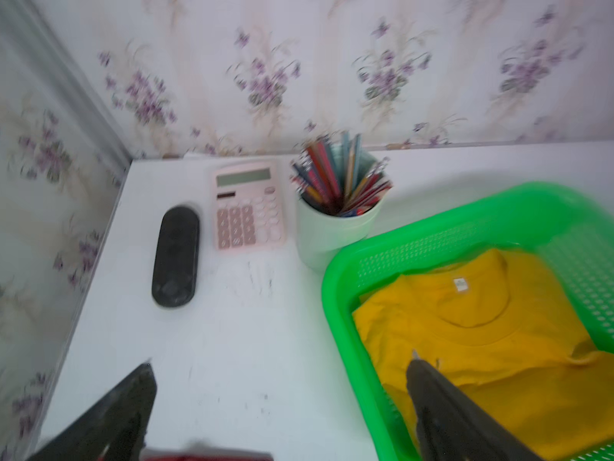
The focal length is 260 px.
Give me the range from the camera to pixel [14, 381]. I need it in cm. 32.2 cm.
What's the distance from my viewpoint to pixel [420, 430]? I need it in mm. 93 mm.
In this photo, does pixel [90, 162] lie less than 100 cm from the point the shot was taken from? Yep.
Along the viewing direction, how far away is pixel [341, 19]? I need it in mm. 371 mm.
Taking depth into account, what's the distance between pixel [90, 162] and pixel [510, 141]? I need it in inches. 33.2 in.
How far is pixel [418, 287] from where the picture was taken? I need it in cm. 38.3 cm.
